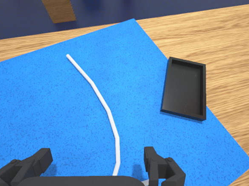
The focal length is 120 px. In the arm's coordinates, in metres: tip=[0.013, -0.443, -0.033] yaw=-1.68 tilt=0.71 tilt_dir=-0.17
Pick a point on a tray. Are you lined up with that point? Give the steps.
Tray: pixel (185, 89)
Going straight down, the gripper lands at: (102, 153)
Gap right in the picture ≈ 0.146 m
Gap up in the picture ≈ 0.109 m
Picture right, in the arm's axes = (cos(yaw), sin(yaw)) = (cos(-1.68), sin(-1.68)) = (-0.109, -0.994)
Picture up, in the arm's axes = (-sin(yaw), cos(yaw)) = (0.994, -0.109)
Move = gap right × picture right + gap up × picture up = 0.146 × (-0.109, -0.994) + 0.109 × (0.994, -0.109) = (0.092, -0.157) m
Goal = tip + move = (0.013, -0.443) + (0.092, -0.157) = (0.105, -0.600) m
Distance to move = √(0.092² + (-0.157)²) = 0.182 m
Lined up (within 0.02 m)? 0.182 ≥ 0.02, so no
